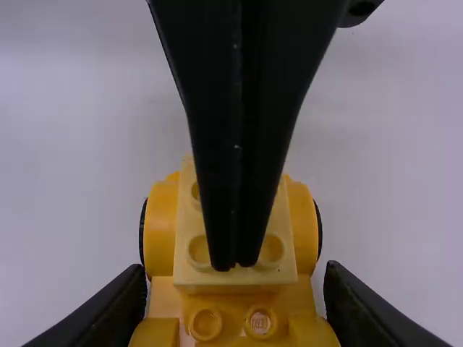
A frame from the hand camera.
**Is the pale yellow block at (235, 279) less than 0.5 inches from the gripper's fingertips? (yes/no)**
no

